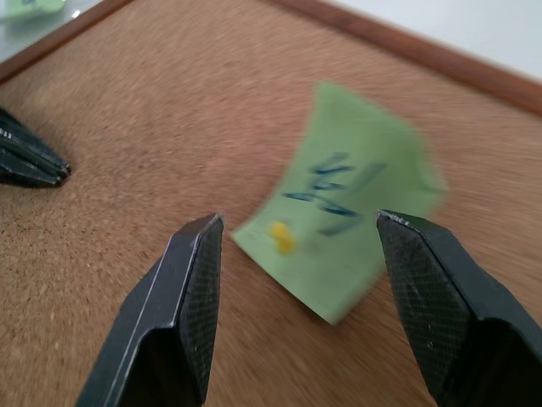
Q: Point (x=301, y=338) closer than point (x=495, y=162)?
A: yep
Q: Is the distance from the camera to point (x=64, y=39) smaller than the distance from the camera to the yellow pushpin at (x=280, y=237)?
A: nope
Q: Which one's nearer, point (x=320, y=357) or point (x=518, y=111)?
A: point (x=320, y=357)
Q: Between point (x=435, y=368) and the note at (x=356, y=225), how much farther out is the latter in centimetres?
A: about 5.9cm
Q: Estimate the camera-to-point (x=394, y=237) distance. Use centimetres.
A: about 9.7cm
